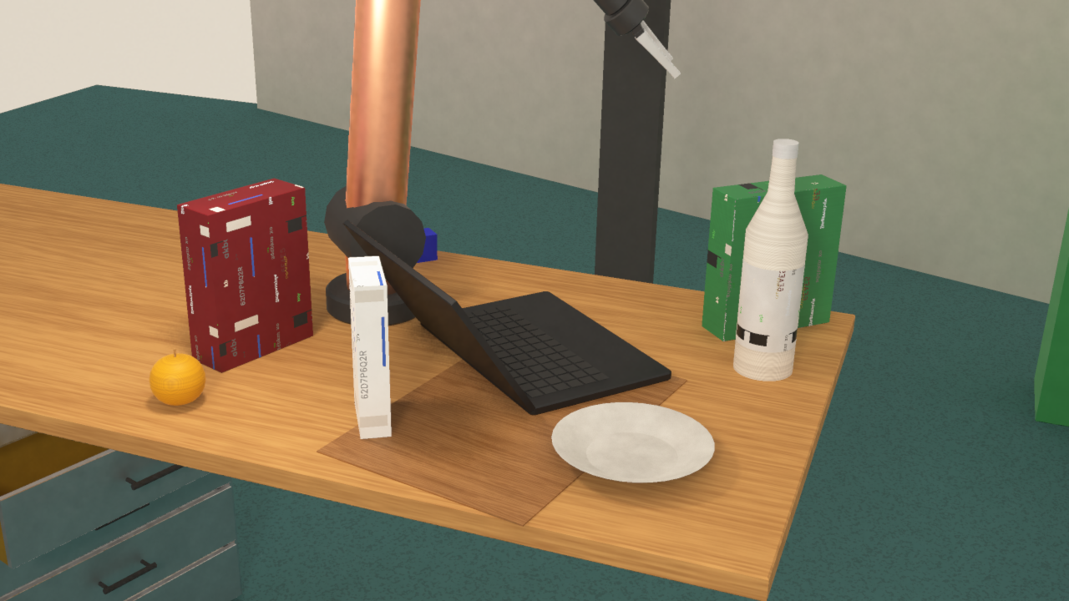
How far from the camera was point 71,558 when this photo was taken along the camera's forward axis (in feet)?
7.286

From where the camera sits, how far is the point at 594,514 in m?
1.224

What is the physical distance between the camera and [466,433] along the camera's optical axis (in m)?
1.372

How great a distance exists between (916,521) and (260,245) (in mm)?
2025

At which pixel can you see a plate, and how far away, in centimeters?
[633,442], 135.2 centimeters

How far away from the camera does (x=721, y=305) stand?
1615mm

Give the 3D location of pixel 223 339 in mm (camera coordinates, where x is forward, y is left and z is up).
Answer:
(1493, 388, -48)

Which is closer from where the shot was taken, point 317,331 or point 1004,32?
point 317,331

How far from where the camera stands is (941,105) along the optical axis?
169.03 inches

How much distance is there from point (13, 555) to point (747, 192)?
1317 mm

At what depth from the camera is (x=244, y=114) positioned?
654.2 cm

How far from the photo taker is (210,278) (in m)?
1.459

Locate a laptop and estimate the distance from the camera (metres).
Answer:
(524, 340), 1.583 metres

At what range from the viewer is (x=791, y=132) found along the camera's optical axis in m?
4.692

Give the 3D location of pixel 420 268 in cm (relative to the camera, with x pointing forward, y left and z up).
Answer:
(185.6, 17.7, 5.0)

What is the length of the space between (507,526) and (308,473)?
231 mm

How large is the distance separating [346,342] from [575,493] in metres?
0.472

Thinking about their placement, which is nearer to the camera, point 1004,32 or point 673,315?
point 673,315
